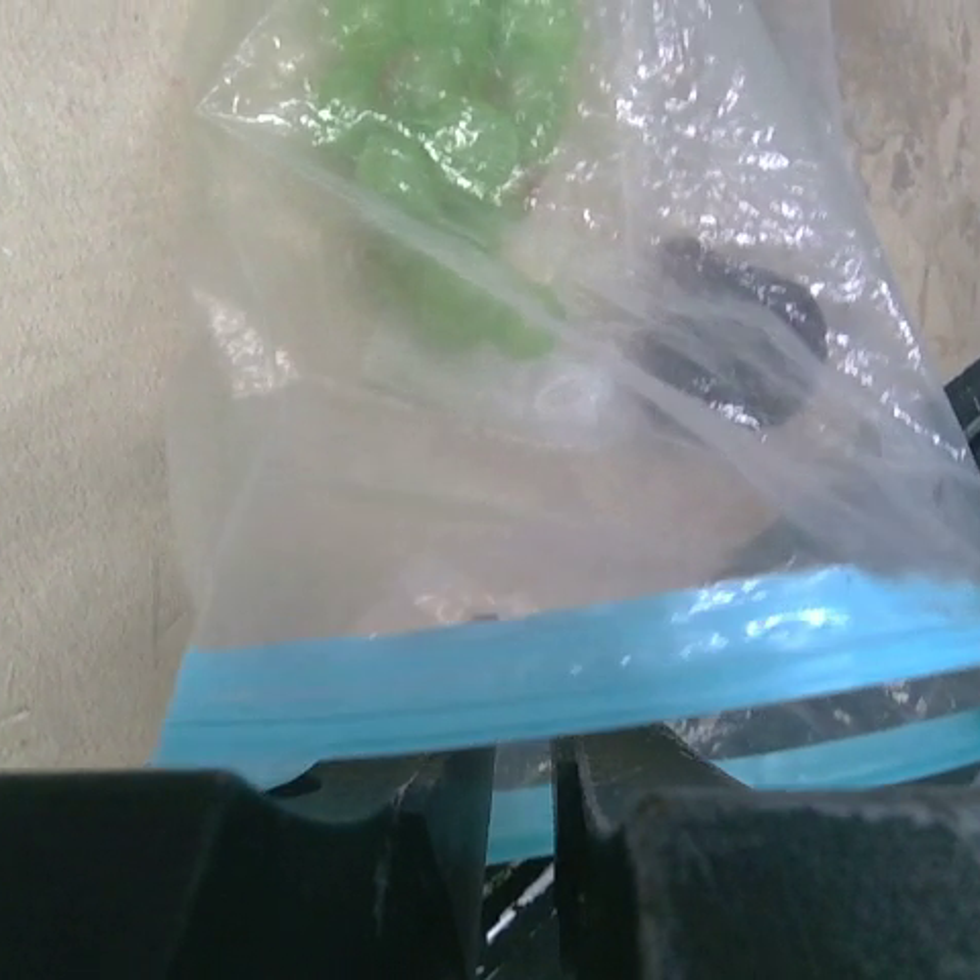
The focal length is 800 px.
How far away from the fingertips is the bag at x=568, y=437, in millimetres? A rough figure will do. Return JSON.
=> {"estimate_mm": 85}
